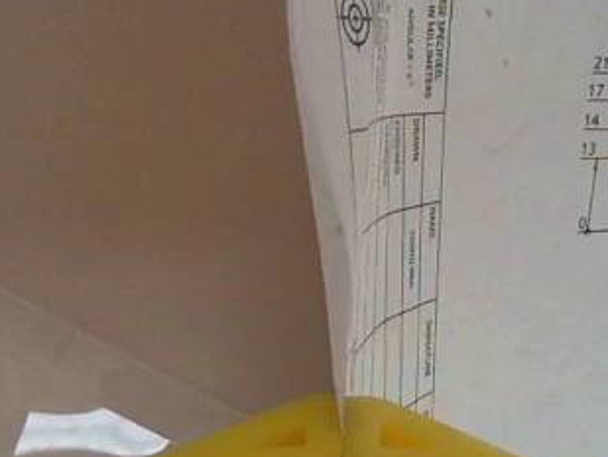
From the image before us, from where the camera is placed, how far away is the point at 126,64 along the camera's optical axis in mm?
115

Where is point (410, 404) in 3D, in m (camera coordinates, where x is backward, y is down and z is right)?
(-0.138, 0.031, 0.019)

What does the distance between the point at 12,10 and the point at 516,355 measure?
101 mm

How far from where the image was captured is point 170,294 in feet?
0.414

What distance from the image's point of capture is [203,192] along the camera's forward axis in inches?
4.81

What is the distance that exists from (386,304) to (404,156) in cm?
2.5

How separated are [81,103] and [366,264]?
51mm

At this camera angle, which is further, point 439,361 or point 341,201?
point 439,361

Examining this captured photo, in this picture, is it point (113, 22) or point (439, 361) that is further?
point (439, 361)

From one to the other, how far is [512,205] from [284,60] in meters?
0.046

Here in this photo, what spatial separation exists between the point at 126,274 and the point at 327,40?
0.160 ft

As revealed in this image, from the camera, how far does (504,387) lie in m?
0.141

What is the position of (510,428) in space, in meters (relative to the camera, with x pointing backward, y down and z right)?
(-0.144, 0.037, 0.039)

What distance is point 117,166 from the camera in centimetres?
11.9

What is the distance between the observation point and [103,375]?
12.8 cm

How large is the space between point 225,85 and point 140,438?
0.061 meters

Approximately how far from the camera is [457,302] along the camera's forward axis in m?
0.134

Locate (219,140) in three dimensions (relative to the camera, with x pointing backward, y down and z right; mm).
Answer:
(-120, -14, -13)

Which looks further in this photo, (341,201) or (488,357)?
(488,357)

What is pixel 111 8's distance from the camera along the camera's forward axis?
112 millimetres

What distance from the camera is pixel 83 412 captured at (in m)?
0.129
